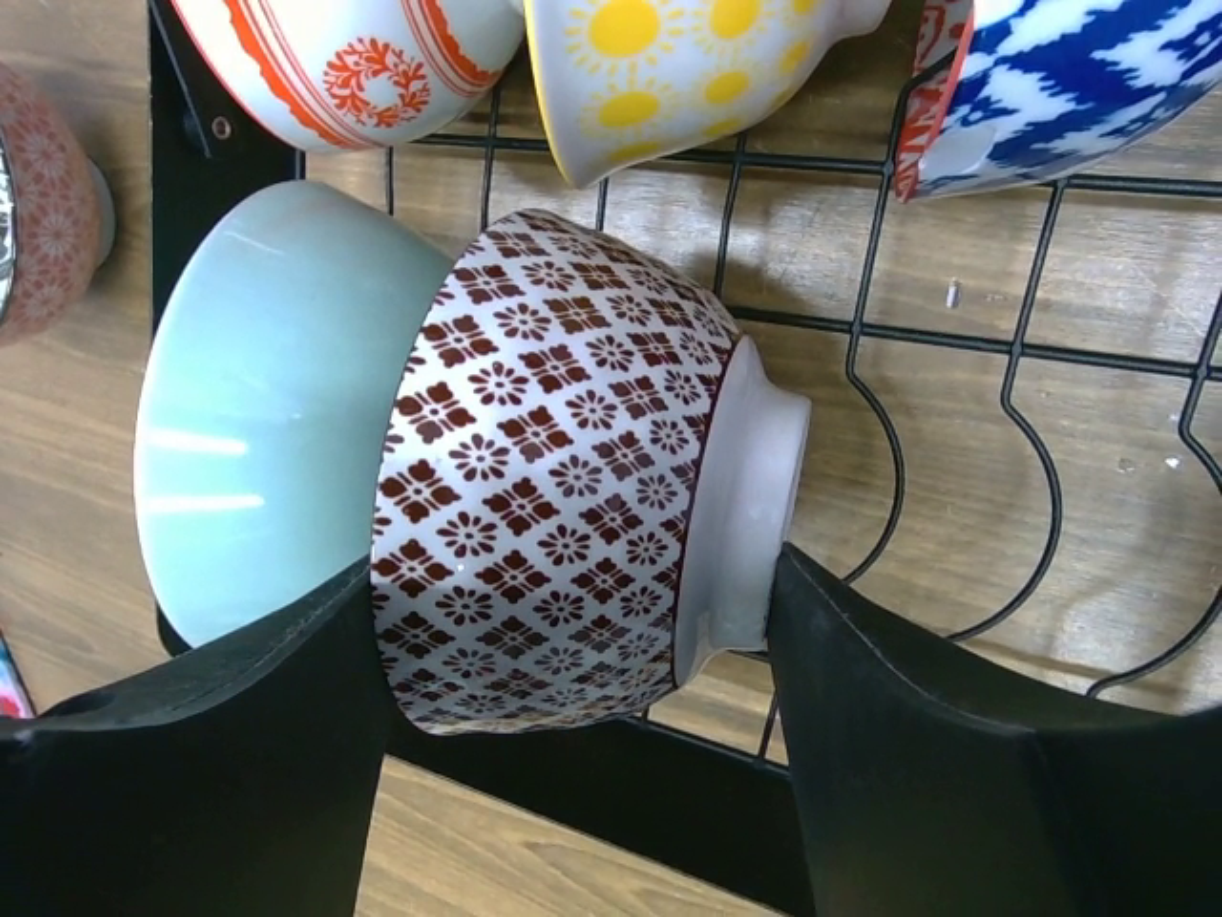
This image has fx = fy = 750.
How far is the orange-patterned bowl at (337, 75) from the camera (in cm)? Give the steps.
Actual size ≈ 6.1 cm
Edge pixels: (218, 76), (497, 76)
Size in pixels = 497 - 218 = 279 px
Depth = focal length * actual size / size in pixels = 750 * 6.1 / 279 = 16.4 cm
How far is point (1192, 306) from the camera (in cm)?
17.2
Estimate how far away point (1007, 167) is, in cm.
11.5
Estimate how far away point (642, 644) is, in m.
0.125
